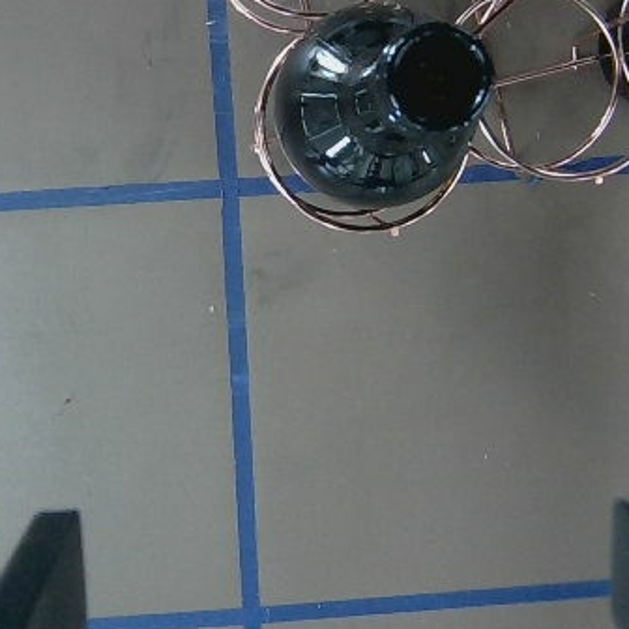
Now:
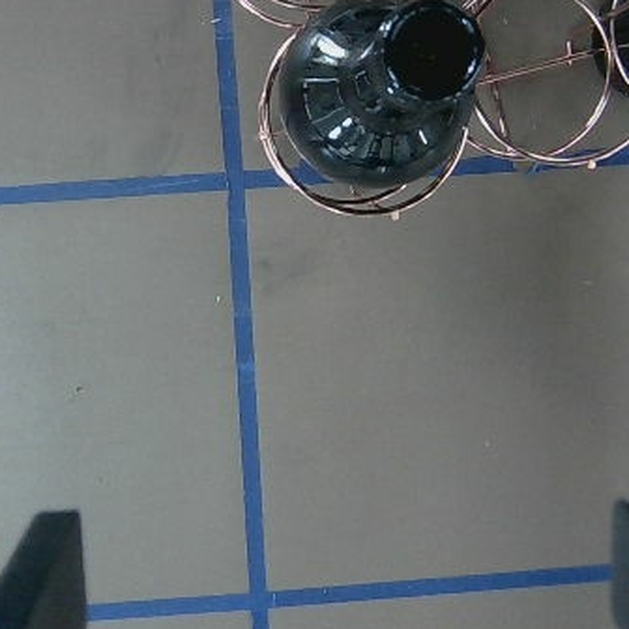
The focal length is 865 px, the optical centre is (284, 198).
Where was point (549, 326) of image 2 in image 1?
[550, 339]
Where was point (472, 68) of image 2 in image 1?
[480, 97]
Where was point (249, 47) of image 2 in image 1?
[245, 52]
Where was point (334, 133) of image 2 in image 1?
[331, 151]
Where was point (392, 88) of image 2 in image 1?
[394, 116]
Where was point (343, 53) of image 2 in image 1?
[343, 68]
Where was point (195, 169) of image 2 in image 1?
[188, 176]
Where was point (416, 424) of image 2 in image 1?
[414, 437]
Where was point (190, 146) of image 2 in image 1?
[182, 153]
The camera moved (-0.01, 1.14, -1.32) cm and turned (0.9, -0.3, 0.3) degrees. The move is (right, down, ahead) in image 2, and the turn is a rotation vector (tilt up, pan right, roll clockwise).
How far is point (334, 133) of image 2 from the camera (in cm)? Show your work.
In image 1: (331, 151)
Lens distortion: small
Corrected for the turn = (331, 151) rotated by (-0.9, 0.3, -0.3) degrees = (335, 164)
Parallax in y = 164 - 133 = 31 px
Pixels from centre = 164 - 198 = -34 px
Depth = (focal length * move down - pixels from centre * move ahead) / parallax = (865 * 1.14 - (-34) * (-1.32)) / 31 = (986.1 - 44.88) / 31 = 941.22 / 31 = 30.4 cm
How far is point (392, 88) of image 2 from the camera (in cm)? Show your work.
In image 1: (394, 116)
Lens distortion: small
Corrected for the turn = (394, 116) rotated by (-0.9, 0.3, -0.3) degrees = (398, 129)
Parallax in y = 129 - 88 = 41 px
Pixels from centre = 129 - 198 = -69 px
Depth = (focal length * move down - pixels from centre * move ahead) / parallax = (865 * 1.14 - (-69) * (-1.32)) / 41 = (986.1 - 91.08) / 41 = 895.02 / 41 = 21.8 cm
